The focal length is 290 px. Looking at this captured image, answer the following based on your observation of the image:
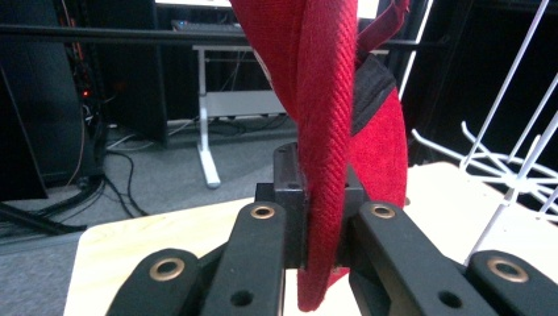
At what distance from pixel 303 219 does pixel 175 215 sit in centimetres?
43.2

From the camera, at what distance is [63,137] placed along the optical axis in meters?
1.250

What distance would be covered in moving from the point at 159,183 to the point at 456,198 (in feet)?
4.485

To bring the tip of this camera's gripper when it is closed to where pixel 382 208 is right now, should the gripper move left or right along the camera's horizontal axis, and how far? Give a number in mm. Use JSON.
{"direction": "right", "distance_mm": 18}

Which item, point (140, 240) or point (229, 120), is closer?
point (140, 240)

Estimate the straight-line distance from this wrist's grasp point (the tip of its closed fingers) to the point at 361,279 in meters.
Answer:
0.046

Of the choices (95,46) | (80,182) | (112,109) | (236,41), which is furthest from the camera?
(112,109)

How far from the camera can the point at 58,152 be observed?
1.268 m

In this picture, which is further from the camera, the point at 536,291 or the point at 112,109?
the point at 112,109

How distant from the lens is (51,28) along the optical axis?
0.782 m

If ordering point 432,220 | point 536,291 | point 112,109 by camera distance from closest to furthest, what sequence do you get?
point 536,291 < point 432,220 < point 112,109

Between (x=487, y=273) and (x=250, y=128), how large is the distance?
216.8 centimetres

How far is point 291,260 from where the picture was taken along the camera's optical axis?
0.087 meters

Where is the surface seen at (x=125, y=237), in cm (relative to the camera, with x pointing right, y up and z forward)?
(-22.8, -11.7, 42.1)

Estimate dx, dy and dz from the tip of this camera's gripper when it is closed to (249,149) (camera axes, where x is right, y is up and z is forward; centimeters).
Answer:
(-20.9, 6.7, 180.7)

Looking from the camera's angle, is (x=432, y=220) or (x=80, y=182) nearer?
(x=432, y=220)

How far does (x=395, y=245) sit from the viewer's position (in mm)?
63

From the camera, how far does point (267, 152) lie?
192.0cm

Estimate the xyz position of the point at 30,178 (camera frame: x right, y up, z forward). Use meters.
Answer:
(-0.969, -0.078, 1.105)

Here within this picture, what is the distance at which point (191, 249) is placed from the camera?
414mm

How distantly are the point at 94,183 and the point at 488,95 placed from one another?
1939 millimetres

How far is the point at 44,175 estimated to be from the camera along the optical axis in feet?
4.212

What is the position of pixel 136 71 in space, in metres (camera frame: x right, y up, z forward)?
(-0.739, 0.448, 1.470)

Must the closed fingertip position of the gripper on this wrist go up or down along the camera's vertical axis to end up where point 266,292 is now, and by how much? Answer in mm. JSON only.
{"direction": "down", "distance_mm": 16}

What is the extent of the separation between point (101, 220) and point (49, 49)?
722 mm

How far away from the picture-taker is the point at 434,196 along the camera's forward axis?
590 mm

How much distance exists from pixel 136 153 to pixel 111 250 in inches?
59.50
